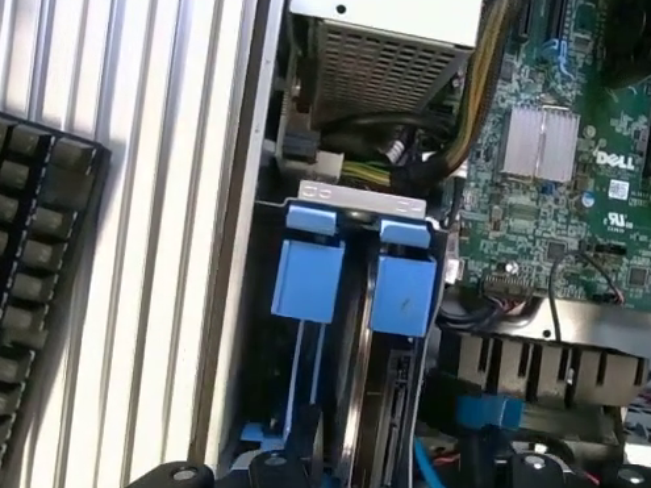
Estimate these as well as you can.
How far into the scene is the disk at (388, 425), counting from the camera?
185 mm or so.
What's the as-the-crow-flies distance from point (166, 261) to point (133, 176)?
About 57 mm apart.
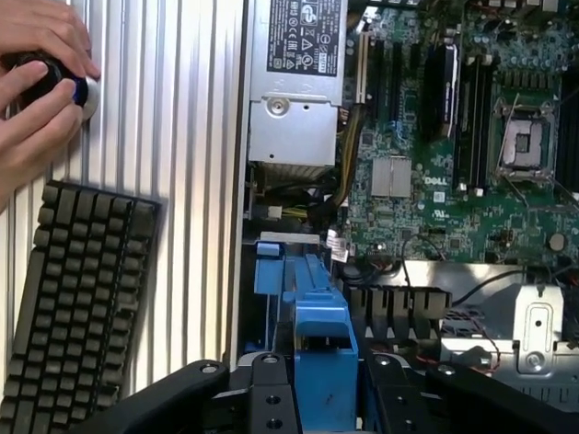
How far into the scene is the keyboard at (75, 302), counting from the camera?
394 mm or so.
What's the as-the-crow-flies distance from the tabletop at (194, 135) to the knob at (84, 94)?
About 124 mm apart.
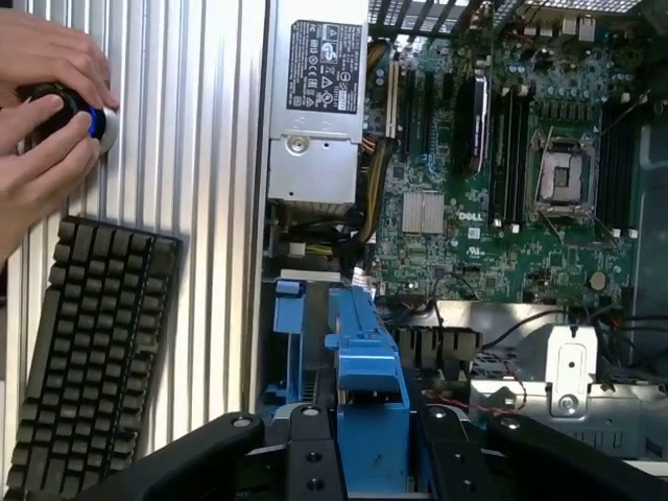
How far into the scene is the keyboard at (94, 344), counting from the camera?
427 mm or so.
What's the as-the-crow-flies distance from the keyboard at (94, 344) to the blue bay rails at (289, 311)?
About 254 mm apart.
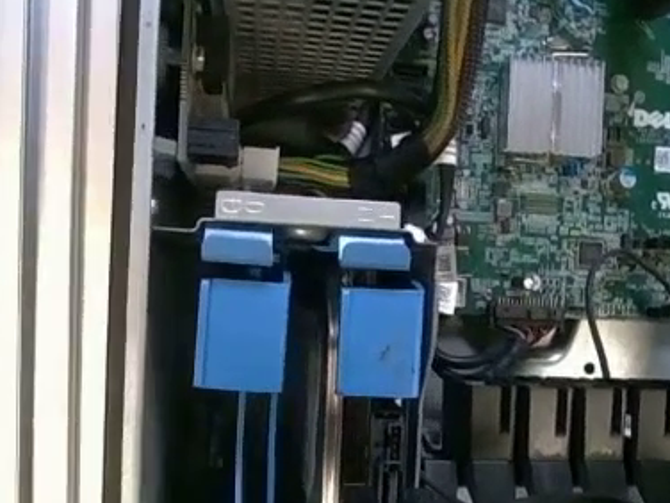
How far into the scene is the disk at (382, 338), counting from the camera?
169 mm or so.
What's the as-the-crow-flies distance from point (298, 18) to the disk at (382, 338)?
About 90 mm apart.
